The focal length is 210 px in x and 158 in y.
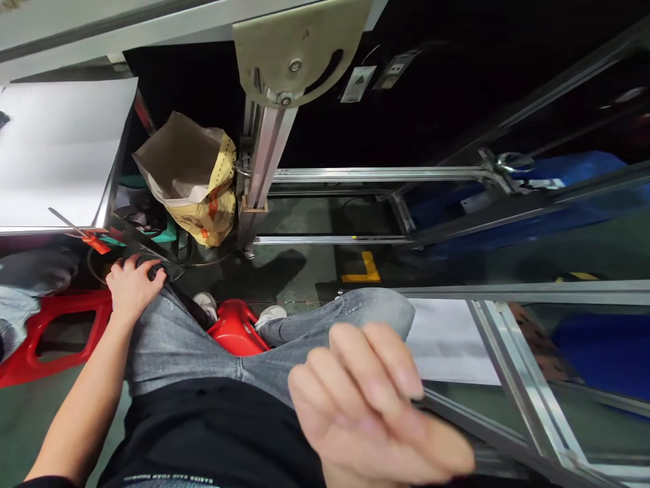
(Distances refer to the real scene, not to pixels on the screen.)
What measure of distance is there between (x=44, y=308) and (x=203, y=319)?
1.945 ft

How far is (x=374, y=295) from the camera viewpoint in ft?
1.736

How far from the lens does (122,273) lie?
303mm

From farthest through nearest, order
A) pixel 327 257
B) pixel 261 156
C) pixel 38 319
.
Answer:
pixel 327 257
pixel 38 319
pixel 261 156

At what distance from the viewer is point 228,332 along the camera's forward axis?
49.5 cm

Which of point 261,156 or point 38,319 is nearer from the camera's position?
point 261,156

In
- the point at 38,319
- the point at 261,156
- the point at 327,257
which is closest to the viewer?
the point at 261,156

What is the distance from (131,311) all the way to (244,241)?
1.846 feet

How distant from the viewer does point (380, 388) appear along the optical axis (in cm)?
14.1

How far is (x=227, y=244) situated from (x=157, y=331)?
2.522 feet

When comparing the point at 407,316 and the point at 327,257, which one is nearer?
the point at 407,316

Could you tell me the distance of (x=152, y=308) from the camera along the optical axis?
33.1cm

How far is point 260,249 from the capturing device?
43.06 inches

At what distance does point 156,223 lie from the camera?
72.5 centimetres

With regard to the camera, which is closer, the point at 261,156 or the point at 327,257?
the point at 261,156

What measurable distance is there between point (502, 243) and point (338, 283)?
81.6 centimetres

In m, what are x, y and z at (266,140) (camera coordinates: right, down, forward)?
(-0.076, -0.200, 0.305)

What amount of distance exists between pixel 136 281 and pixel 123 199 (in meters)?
0.827

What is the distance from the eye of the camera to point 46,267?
1.216 feet

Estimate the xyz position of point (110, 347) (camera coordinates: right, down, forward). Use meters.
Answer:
(-0.317, 0.227, 0.240)

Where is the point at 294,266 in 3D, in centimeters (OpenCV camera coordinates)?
(-14.4, 15.2, 114.1)

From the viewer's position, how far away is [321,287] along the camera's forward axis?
1.174 m

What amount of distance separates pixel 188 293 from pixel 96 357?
0.767 m
